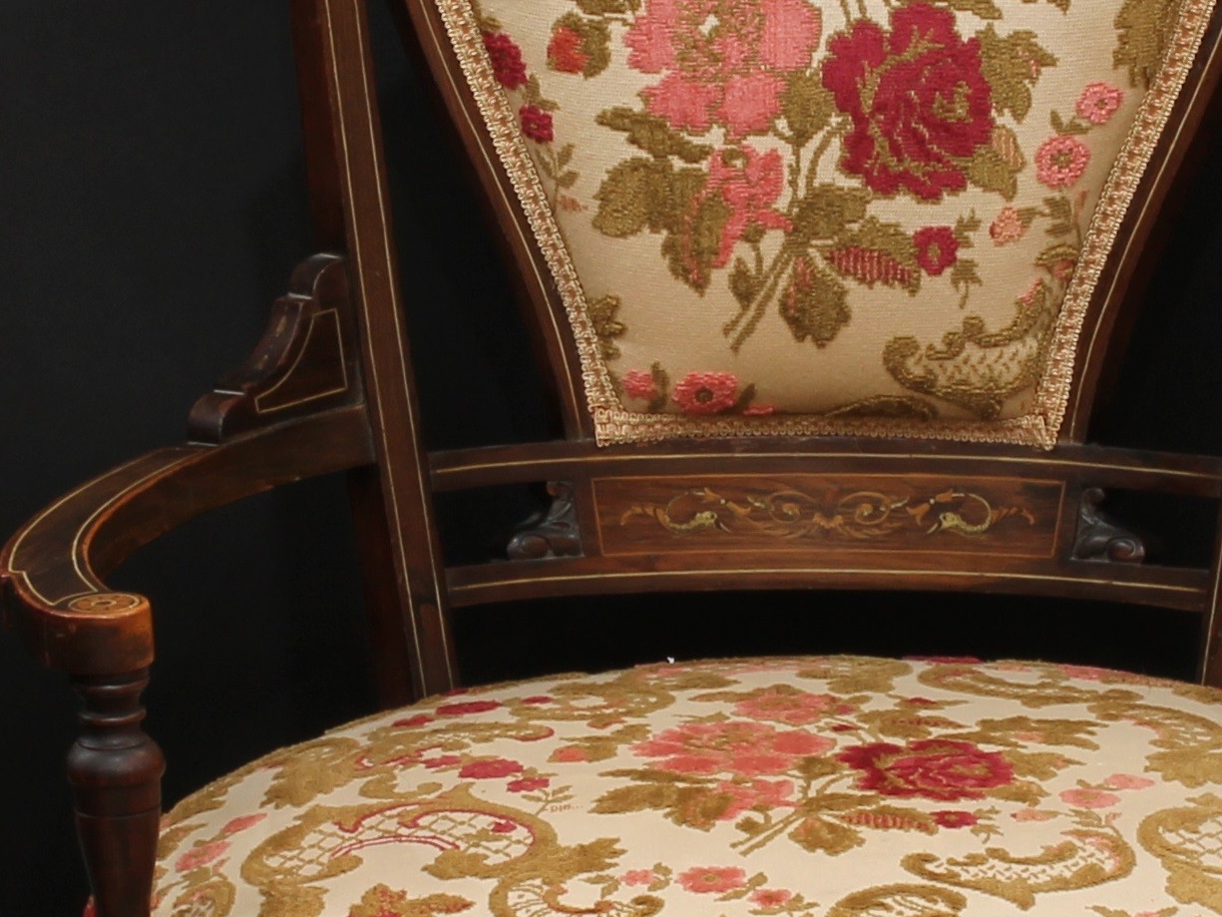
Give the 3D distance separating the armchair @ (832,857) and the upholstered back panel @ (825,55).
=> 0.38 meters
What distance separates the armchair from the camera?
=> About 1.44 meters.
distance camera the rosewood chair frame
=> The camera is 1.70 meters from the rosewood chair frame.
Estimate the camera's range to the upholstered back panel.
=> Its depth is about 1.63 meters.
